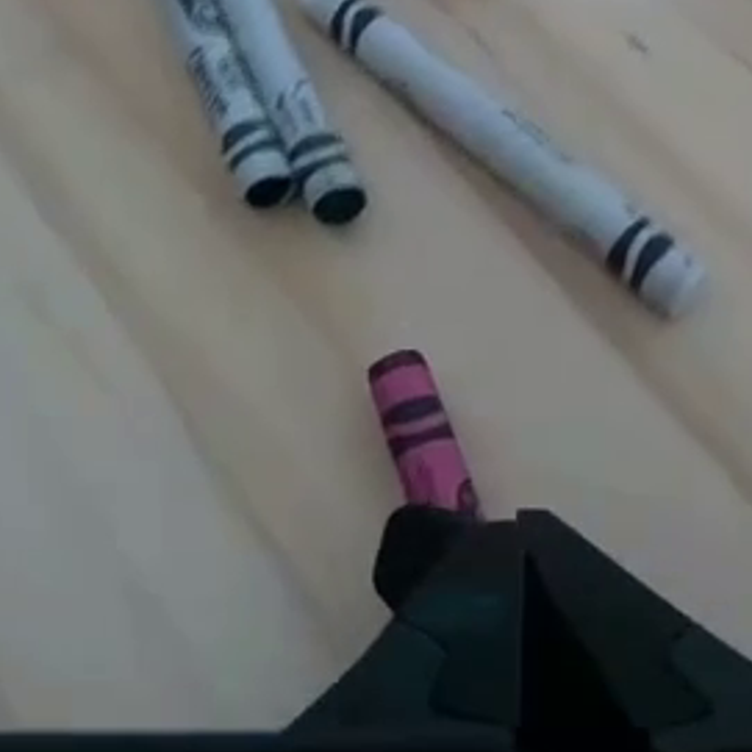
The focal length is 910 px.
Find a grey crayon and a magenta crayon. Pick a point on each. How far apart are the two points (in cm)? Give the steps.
Grey crayon: at (326, 176), depth ≈ 13.2 cm
Magenta crayon: at (406, 395), depth ≈ 11.9 cm
Difference across the image ≈ 3.4 cm
Depth difference = 13.2 - 11.9 = 1.3 cm
Total distance = √(difference across the image² + depth difference²) = √(3.4² + 1.3²) = 3.6 cm
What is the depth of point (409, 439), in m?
0.116
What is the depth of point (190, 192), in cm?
13.8
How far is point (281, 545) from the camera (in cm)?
11.6
